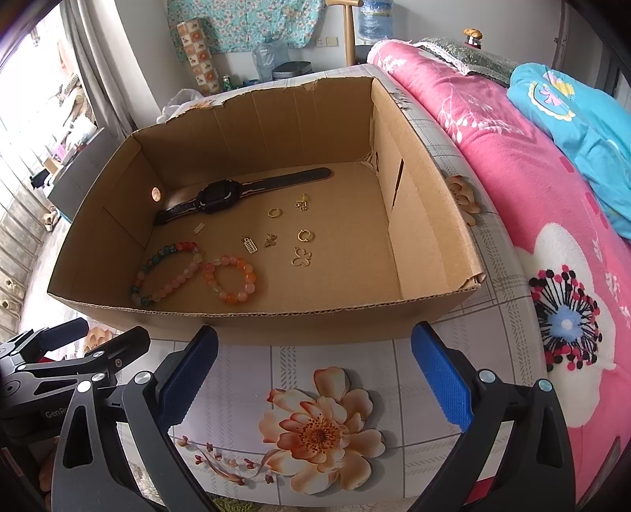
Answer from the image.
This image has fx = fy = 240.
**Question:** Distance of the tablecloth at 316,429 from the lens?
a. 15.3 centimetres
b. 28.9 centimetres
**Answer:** a

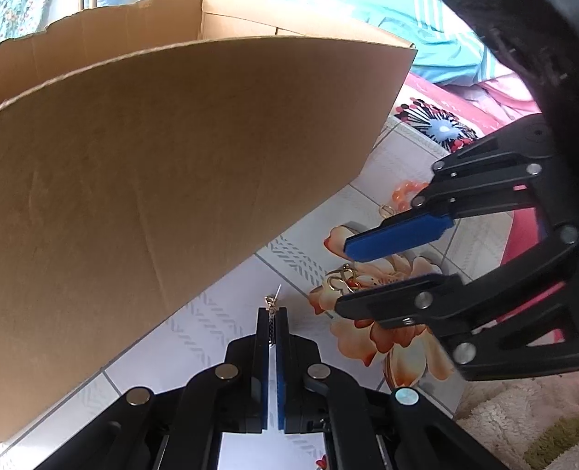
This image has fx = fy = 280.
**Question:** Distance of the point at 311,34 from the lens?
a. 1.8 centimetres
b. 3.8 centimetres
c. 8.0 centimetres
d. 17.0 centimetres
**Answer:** d

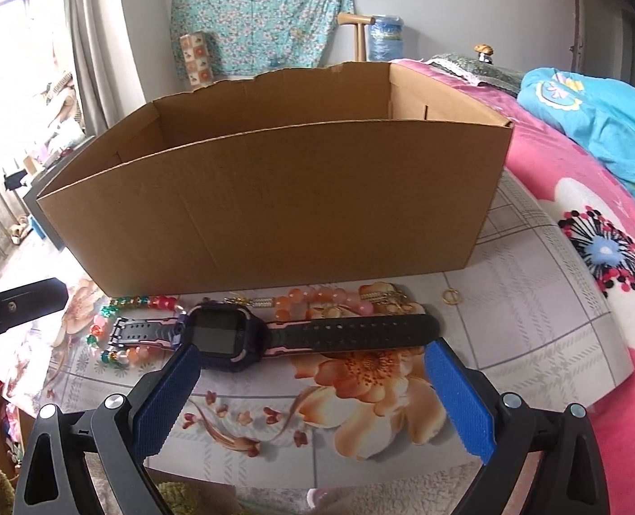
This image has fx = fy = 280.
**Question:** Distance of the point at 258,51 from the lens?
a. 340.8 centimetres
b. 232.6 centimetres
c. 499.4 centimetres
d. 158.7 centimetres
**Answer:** d

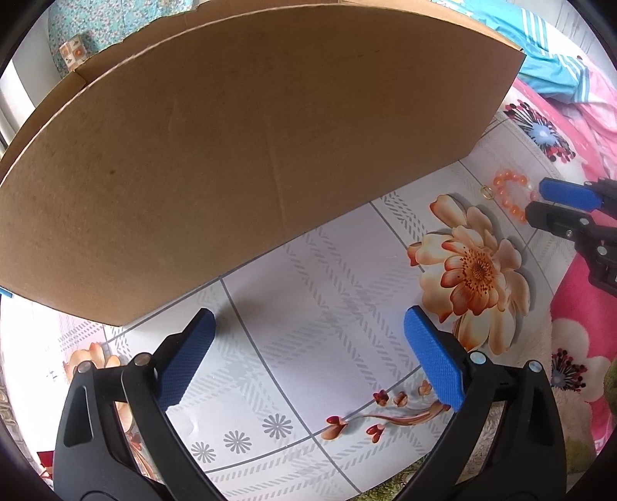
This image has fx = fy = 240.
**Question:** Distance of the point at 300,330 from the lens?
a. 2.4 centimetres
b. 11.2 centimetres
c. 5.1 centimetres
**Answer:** b

